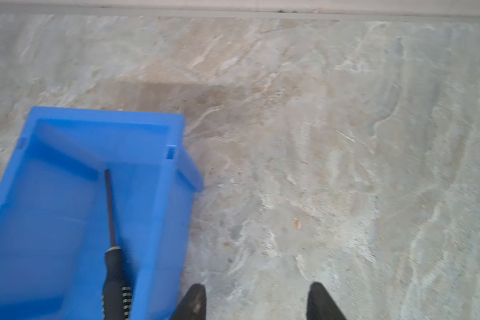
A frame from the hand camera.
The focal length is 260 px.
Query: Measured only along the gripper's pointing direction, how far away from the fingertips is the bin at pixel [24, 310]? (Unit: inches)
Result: 3.5
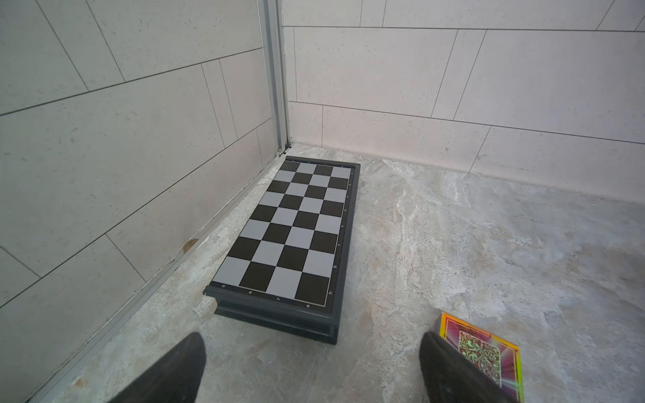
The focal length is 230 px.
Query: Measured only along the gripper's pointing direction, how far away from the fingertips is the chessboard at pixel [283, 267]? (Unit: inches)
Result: 4.3
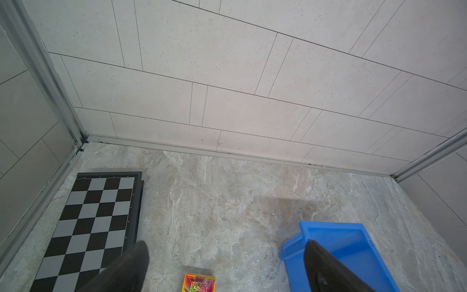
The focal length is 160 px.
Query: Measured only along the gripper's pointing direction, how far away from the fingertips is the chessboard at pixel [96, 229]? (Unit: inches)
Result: 5.4
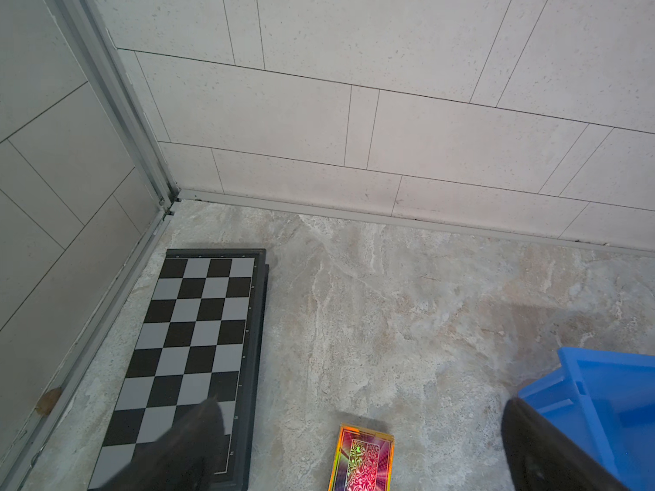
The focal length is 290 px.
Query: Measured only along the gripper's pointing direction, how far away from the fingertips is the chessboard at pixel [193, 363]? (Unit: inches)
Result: 6.0
